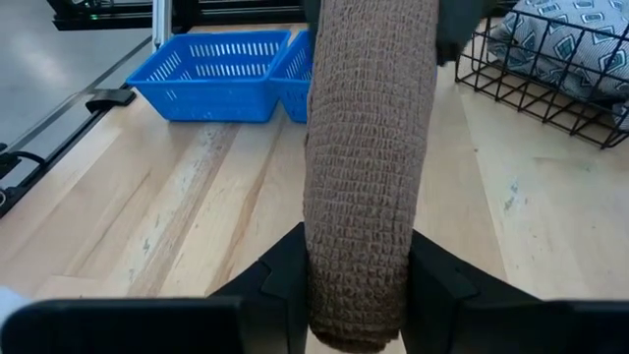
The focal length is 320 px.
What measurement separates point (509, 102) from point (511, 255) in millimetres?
186

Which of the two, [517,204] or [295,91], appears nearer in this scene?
[517,204]

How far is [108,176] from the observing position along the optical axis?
30.8 centimetres

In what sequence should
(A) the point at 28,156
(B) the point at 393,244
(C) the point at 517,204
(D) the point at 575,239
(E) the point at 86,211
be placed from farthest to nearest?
(A) the point at 28,156 > (E) the point at 86,211 > (C) the point at 517,204 > (D) the point at 575,239 > (B) the point at 393,244

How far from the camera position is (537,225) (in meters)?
0.23

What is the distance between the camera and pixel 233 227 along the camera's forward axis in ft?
0.83

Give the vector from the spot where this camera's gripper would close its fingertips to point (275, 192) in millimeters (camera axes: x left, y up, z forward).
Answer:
(46, 6, 165)

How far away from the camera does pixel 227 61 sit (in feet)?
1.29

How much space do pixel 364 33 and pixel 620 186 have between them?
28.7cm

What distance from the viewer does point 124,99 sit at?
393mm

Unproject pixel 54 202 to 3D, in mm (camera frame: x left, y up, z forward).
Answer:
(244, -23, 290)

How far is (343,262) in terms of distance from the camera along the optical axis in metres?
0.08

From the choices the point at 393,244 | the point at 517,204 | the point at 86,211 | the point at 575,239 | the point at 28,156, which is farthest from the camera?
the point at 28,156

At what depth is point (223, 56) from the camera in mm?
389

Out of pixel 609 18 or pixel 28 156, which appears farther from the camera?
pixel 28 156

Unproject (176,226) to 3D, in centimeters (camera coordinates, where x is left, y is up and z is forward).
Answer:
(11.5, -4.0, 25.8)

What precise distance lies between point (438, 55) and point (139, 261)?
248 mm

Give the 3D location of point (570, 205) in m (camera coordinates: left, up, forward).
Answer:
(-0.194, -0.021, 0.239)

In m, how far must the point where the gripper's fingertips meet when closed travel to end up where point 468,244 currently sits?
0.15

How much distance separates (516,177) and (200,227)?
264 mm

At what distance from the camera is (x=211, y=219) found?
26.0 cm

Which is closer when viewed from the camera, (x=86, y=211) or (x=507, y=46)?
(x=86, y=211)

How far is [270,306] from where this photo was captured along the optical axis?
0.158 ft

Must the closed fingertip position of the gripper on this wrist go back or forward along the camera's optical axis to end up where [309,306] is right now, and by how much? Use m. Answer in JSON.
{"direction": "back", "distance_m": 0.030}

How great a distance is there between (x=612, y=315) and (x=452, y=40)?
0.234 ft

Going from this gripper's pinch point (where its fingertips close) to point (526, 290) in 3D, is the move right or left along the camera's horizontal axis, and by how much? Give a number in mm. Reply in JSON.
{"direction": "right", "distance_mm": 123}

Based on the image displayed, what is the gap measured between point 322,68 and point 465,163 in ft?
0.77
